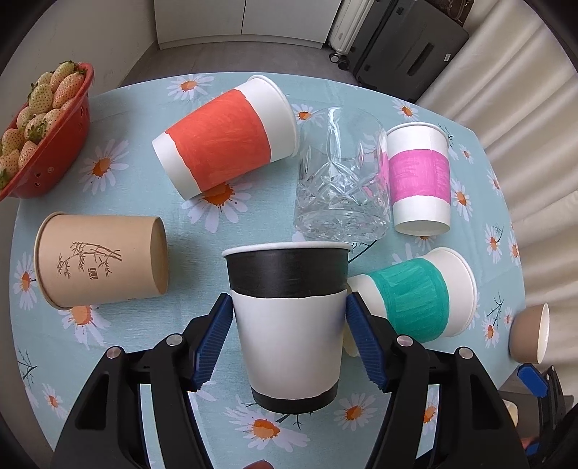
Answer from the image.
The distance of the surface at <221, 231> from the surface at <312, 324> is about 0.102 metres.
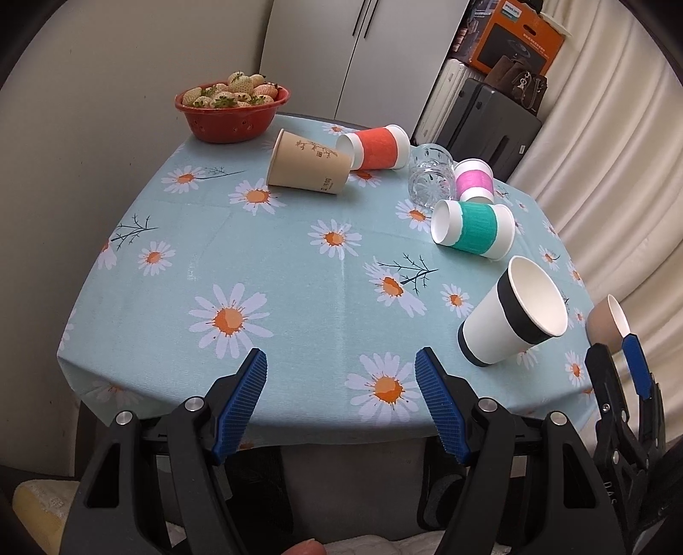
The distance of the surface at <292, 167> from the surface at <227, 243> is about 0.105 metres.
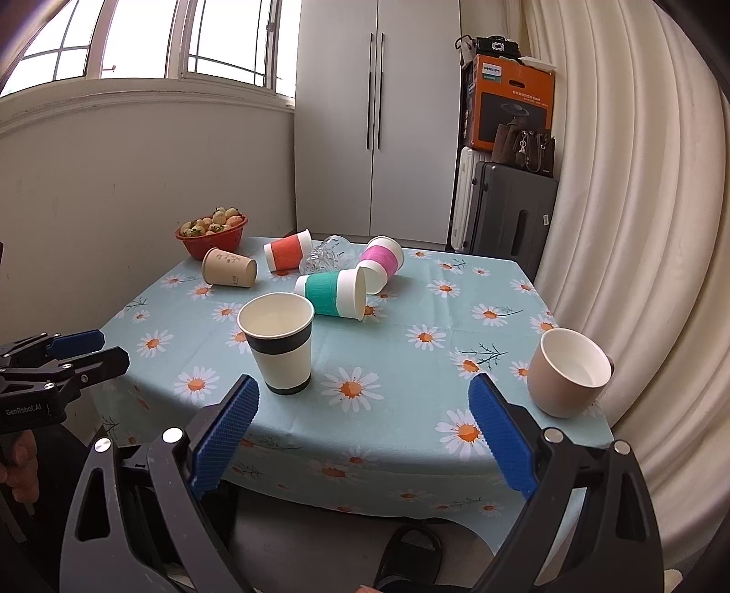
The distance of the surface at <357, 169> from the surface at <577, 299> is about 1.394 metres.
